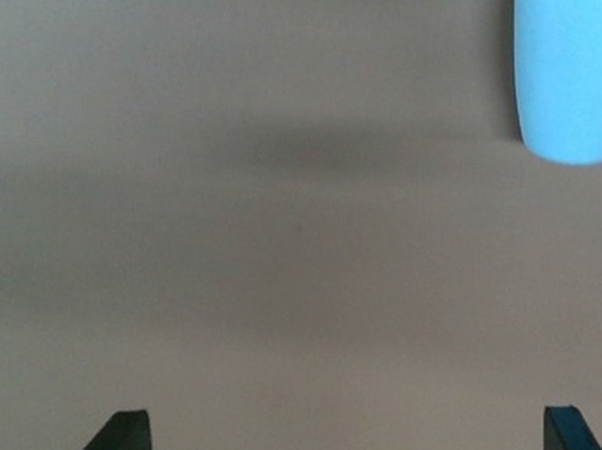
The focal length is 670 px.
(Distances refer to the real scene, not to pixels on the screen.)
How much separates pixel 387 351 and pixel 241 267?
0.12m

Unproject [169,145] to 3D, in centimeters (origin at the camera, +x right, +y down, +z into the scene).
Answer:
(-9.0, -5.6, 47.6)

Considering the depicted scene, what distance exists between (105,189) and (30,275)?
112mm

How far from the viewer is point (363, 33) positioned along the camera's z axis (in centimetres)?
40.2

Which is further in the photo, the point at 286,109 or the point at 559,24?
the point at 286,109

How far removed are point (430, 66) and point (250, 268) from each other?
0.20m

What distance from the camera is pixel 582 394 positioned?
1.521 ft

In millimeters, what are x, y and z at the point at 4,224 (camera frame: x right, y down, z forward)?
(-227, -2, 548)

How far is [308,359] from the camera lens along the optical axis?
520 millimetres

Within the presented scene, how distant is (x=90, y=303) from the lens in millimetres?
557

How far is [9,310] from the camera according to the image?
58.5cm

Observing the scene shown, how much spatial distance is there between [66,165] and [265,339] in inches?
7.66

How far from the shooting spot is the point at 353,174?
0.44m

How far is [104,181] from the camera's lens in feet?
1.65

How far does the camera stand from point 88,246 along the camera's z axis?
53.4 centimetres

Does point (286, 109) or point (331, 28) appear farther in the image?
point (286, 109)

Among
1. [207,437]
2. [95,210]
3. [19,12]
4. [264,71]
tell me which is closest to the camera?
[264,71]

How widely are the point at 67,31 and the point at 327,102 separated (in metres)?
0.18

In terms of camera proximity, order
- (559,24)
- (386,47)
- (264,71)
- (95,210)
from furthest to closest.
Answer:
(95,210) > (264,71) > (386,47) > (559,24)

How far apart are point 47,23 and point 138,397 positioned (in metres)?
0.31

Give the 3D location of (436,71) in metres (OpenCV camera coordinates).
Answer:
(0.083, -0.095, 0.398)

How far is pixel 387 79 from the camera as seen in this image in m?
0.41

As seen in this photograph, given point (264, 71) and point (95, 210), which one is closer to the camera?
point (264, 71)
